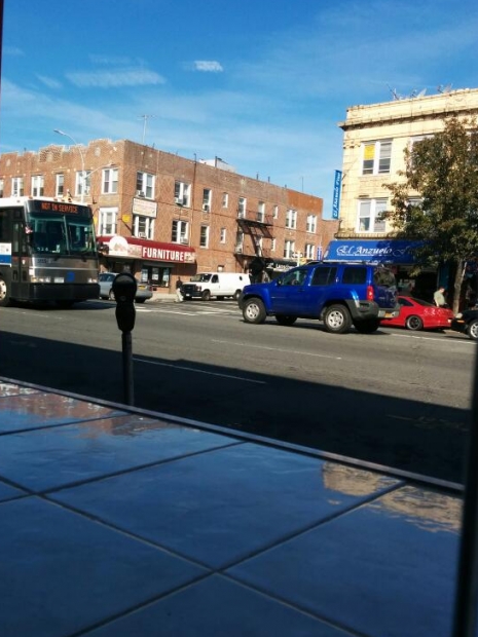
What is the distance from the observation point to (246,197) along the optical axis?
53.1 m

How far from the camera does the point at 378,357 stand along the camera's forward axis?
1235 cm

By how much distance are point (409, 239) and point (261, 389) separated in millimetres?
21376

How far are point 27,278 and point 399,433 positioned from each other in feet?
49.5

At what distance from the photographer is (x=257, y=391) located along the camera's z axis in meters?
8.22

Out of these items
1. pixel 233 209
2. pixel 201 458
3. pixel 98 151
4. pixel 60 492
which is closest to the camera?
pixel 60 492

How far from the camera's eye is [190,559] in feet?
8.60

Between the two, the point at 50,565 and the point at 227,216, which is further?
the point at 227,216

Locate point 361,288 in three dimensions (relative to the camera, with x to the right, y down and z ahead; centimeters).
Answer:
(330, -82, 1716)

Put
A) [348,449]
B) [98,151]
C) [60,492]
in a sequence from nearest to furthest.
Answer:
[60,492], [348,449], [98,151]

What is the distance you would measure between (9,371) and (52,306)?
510 inches

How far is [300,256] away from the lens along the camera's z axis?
178 feet

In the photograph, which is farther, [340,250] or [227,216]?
[227,216]

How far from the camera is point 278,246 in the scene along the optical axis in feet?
188

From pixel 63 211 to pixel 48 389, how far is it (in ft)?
48.5

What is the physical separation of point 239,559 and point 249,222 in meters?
51.5

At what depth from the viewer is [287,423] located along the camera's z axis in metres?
6.55

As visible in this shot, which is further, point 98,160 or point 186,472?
point 98,160

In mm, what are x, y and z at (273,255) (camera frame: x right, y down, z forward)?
(3127, -5656, 56934)

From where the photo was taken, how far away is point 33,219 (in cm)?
1907

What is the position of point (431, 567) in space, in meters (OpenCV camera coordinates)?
(0.78, 1.02, 2.60)

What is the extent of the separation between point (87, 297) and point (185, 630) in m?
19.0

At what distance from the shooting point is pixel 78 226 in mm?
20155
